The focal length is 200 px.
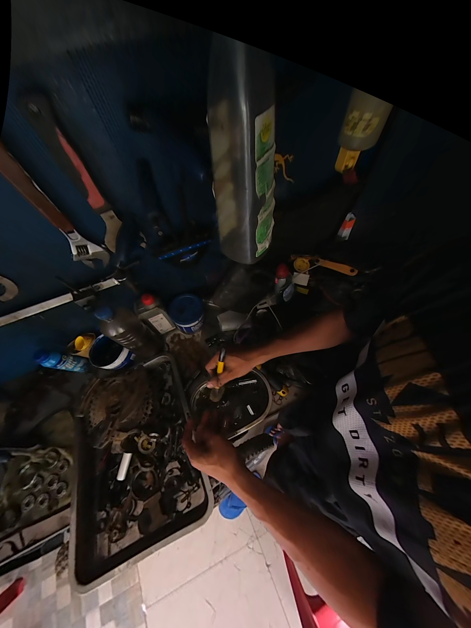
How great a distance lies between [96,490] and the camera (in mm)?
466

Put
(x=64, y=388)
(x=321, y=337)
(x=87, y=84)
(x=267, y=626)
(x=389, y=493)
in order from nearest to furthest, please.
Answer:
(x=389, y=493), (x=87, y=84), (x=321, y=337), (x=64, y=388), (x=267, y=626)

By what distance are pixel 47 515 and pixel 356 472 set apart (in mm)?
686

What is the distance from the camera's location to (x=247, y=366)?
1.458 ft

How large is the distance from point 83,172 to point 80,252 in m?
0.153

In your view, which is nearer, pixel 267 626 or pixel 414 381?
pixel 414 381

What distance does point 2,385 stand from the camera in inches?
23.93

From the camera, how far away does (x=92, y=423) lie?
52.6 cm

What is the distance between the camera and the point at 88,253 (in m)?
0.406

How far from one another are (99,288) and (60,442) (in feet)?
1.439

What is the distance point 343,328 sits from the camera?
0.449m

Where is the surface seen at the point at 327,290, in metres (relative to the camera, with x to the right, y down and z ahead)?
(0.286, -0.073, 0.620)

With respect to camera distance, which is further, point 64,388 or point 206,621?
point 206,621

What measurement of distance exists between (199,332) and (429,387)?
0.570m

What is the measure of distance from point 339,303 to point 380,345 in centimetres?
35.4

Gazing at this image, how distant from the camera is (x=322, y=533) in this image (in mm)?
299

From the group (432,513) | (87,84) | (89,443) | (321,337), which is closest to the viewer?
(432,513)

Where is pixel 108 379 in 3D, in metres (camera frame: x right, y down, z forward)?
(-0.358, 0.184, 0.562)

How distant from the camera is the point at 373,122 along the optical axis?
19.5 cm

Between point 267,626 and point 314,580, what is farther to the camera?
point 267,626

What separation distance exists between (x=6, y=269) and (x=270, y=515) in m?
0.635

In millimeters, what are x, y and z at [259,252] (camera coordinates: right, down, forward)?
(28, -72, 235)

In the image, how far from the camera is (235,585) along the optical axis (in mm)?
969
